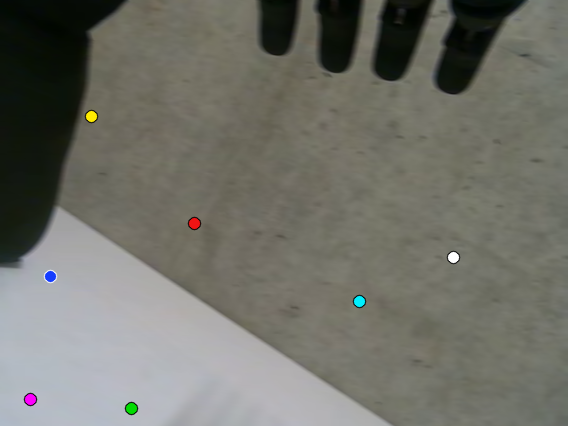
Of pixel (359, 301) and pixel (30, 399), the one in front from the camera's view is pixel (30, 399).
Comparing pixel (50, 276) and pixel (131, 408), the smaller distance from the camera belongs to pixel (131, 408).
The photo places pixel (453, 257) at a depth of 0.627 m.
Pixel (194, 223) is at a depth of 0.713 m.
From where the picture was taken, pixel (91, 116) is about 0.750 m away.
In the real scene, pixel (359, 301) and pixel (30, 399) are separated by 0.463 m, point to point.
